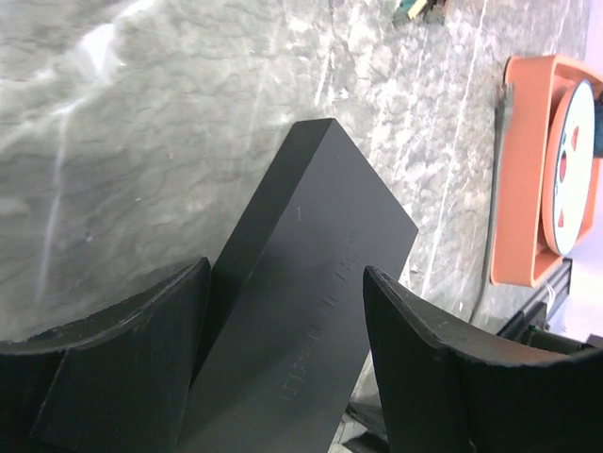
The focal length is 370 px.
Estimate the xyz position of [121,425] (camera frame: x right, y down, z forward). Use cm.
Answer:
(-3.9, 4.2, 7.9)

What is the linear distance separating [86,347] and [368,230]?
14.1 cm

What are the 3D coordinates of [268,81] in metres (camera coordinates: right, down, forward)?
(-0.014, -0.066, 0.165)

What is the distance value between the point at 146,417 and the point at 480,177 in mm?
340

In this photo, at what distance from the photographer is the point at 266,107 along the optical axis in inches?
6.51

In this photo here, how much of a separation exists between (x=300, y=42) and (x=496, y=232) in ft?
0.98

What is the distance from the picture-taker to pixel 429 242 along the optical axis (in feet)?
0.95

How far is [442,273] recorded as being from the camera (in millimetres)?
312

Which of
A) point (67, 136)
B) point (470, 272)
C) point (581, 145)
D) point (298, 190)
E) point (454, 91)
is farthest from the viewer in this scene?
point (581, 145)

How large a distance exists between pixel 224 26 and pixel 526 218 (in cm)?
33.4

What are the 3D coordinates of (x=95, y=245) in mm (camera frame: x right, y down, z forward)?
(-70, 6, 124)

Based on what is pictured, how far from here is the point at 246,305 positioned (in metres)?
0.14

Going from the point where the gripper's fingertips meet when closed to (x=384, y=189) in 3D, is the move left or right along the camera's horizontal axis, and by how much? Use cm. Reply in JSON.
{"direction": "right", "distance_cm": 4.9}

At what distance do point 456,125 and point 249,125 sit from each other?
203 millimetres

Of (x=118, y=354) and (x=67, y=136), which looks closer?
(x=118, y=354)

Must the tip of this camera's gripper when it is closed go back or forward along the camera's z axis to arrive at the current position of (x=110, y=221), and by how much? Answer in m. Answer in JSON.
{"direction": "back", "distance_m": 0.022}

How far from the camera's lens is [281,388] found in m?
0.16

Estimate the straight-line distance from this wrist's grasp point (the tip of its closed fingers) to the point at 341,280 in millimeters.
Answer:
37

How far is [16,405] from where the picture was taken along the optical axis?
0.05 m

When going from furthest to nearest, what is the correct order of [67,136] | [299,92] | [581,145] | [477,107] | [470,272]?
[581,145] → [470,272] → [477,107] → [299,92] → [67,136]

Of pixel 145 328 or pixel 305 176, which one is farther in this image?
pixel 305 176

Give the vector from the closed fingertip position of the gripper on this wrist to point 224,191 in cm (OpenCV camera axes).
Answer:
(-2.6, -3.4, 0.7)

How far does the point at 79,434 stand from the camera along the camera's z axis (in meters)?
0.07

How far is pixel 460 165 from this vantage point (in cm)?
31.0

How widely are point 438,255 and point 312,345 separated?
175mm

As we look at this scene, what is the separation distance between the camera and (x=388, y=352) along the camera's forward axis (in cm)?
10.6

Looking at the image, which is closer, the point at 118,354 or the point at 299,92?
the point at 118,354
